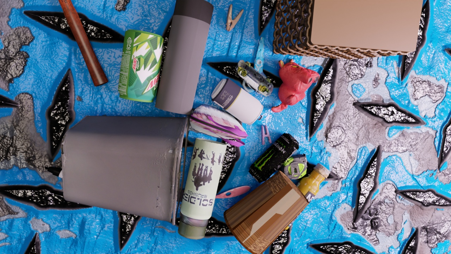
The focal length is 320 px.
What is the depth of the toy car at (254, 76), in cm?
75.6
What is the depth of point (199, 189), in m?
0.723
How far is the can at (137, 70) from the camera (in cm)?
70.3
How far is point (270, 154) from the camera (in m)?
0.773
